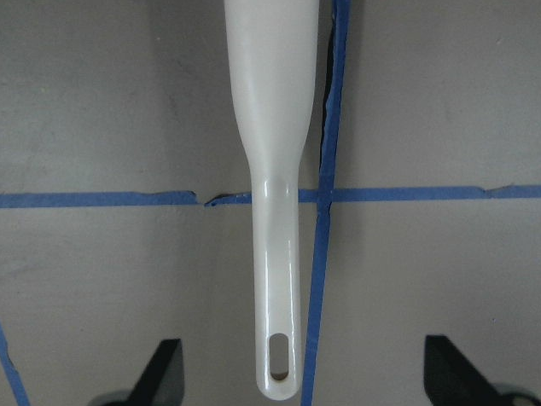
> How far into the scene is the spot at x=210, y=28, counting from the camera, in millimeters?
209
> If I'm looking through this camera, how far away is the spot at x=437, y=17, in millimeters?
214
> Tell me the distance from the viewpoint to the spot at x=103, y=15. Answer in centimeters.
20.4
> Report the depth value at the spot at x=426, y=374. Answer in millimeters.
145
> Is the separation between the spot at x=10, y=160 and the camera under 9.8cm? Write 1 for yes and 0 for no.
0
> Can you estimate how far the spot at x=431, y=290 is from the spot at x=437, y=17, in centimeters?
19.4
